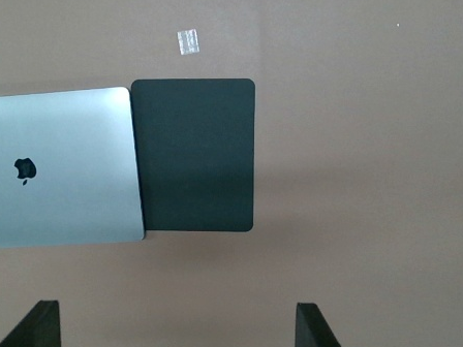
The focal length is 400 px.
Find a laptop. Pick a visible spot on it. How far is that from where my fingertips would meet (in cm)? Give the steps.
Where the fingertips would meet: pixel (178, 311), depth ≈ 16.4 cm
Laptop: pixel (31, 168), depth ≈ 53.8 cm
Ahead = object depth − fingertip depth = 53.8 − 16.4 = 37.4 cm
Right of the fingertips ≈ -22.2 cm
Down from the fingertips ≈ -5.1 cm
Straight-line distance = √(ahead² + right² + down²) = √(37.4² + (-22.2)² + (-5.1)²) = 43.8 cm
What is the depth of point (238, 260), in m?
0.558
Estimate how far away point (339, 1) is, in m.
0.495
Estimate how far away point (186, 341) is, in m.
0.583
